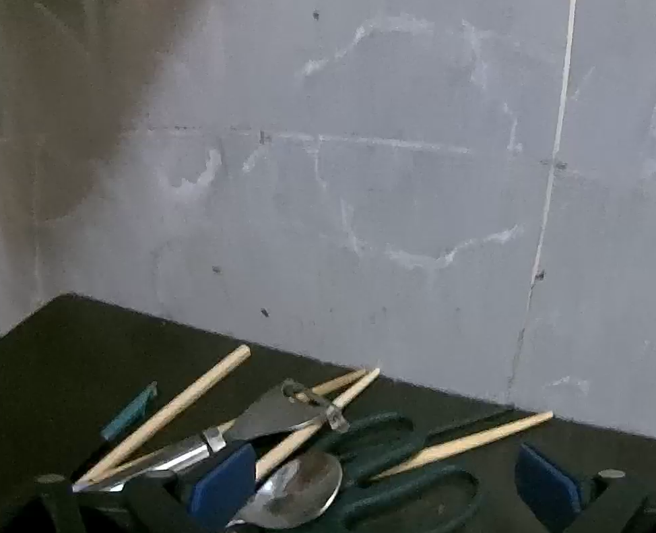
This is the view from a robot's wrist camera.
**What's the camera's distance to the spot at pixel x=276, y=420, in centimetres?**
Approximately 24.5 cm.

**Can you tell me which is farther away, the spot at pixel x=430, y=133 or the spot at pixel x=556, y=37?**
The spot at pixel x=430, y=133.

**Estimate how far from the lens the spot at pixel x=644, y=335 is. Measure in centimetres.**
Approximately 21.5 cm.

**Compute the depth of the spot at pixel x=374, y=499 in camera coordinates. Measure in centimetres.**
Approximately 20.7 cm.

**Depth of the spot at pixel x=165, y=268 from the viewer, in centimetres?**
Approximately 33.9 cm.

